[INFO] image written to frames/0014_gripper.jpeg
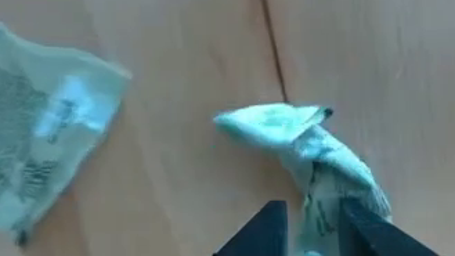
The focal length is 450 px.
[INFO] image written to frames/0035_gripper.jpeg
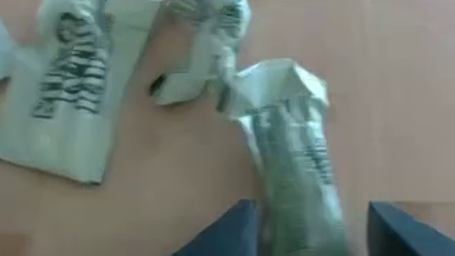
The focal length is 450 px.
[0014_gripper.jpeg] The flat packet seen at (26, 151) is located 7 cm from the end effector's fingertips.
